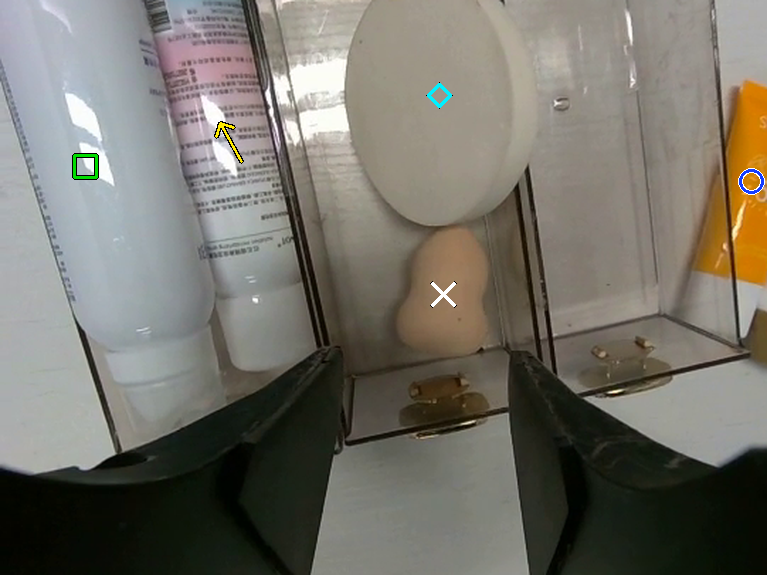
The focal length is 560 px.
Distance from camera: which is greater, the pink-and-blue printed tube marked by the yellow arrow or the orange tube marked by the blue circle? The orange tube is more distant.
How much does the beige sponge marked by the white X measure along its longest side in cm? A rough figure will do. Around 5 centimetres long.
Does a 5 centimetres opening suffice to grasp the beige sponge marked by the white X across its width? yes
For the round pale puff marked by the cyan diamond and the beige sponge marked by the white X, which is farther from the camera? The beige sponge.
